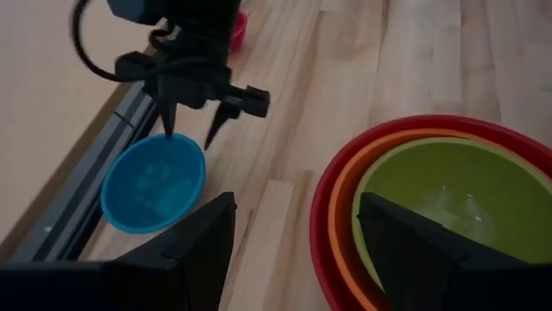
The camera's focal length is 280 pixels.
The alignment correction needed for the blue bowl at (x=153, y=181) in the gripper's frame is 8.2 in left and 5.1 in down.
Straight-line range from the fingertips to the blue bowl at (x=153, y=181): 15.4 in.
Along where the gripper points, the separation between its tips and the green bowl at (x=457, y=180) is 7.7 in.
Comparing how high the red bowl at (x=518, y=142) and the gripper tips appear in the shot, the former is higher.
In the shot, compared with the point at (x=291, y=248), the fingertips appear higher.
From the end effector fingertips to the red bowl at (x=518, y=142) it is 11.4 in.
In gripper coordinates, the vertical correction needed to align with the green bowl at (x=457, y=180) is 3.0 in down.
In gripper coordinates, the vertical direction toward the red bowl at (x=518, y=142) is down.
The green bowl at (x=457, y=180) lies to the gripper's right.
